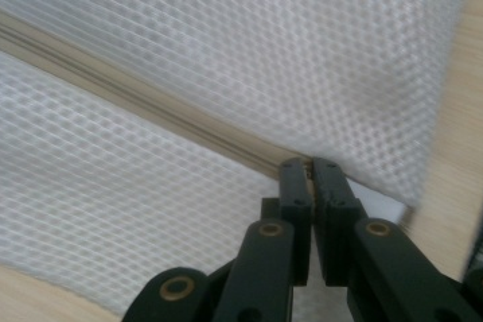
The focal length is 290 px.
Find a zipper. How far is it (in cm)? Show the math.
Position in the image: (148, 101)
Opposite edges: (135, 113), (149, 84)
Apparent span = sqrt((149 - 135)^2 + (113 - 84)^2) = 32 px
Actual span ≈ 1.3 cm
Depth = focal length * actual span / apparent span = 290 * 1.3 / 32 = 11.8 cm
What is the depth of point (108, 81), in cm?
11.3
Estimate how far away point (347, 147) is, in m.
0.11
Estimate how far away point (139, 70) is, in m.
0.11
